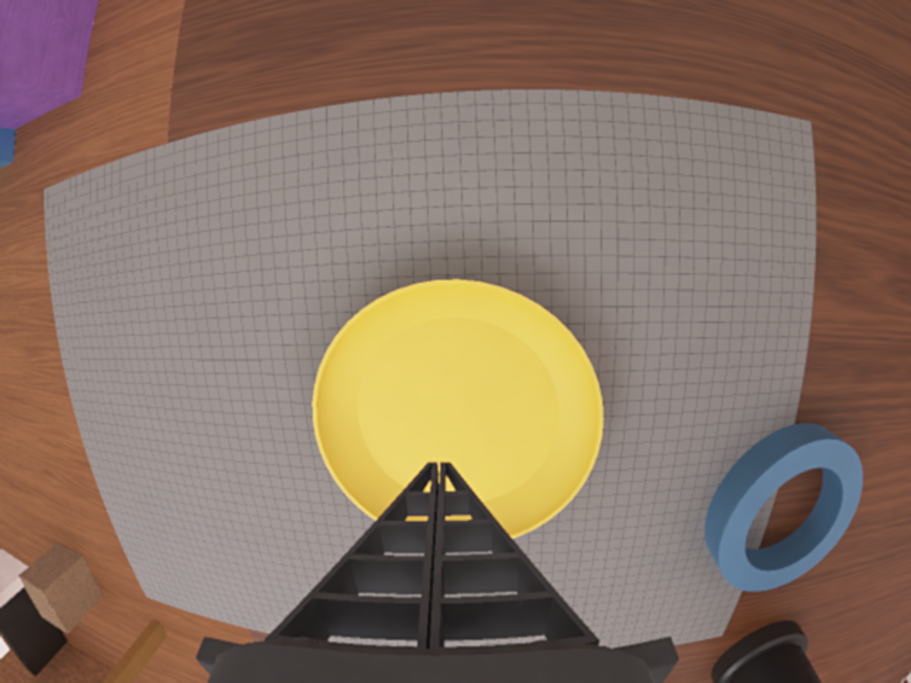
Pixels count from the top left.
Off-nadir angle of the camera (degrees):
14 degrees
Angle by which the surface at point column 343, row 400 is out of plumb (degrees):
60 degrees
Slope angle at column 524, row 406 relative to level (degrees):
0 degrees
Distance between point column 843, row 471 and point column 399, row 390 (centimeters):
27 centimeters
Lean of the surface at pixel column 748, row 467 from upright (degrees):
0 degrees
